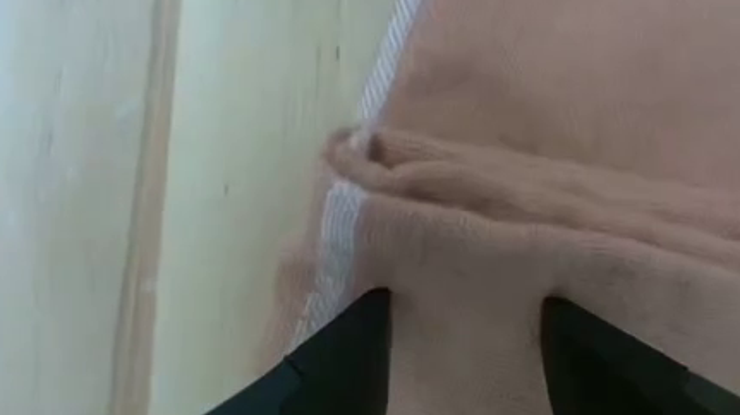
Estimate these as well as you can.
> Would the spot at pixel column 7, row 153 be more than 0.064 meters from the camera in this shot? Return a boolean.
True
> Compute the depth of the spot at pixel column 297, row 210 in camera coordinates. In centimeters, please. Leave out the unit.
12.9
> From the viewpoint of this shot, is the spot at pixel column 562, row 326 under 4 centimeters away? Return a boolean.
False
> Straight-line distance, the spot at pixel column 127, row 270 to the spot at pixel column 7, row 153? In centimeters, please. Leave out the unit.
4.0
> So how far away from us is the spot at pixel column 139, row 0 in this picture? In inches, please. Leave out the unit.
5.3
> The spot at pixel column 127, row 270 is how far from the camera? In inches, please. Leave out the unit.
5.3
